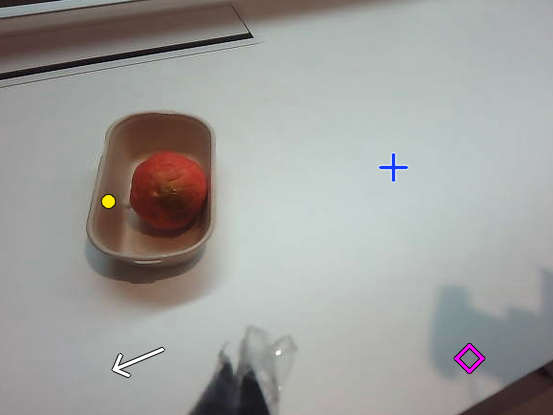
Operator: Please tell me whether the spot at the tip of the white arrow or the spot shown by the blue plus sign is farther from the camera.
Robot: I think the spot shown by the blue plus sign.
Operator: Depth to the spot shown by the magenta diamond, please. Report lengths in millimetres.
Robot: Looks like 404mm.
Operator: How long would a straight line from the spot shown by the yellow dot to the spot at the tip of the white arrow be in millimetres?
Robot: Close to 158mm.
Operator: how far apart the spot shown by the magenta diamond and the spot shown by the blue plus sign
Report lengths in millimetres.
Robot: Roughly 233mm in a straight line.
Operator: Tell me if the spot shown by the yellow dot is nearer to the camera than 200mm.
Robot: No
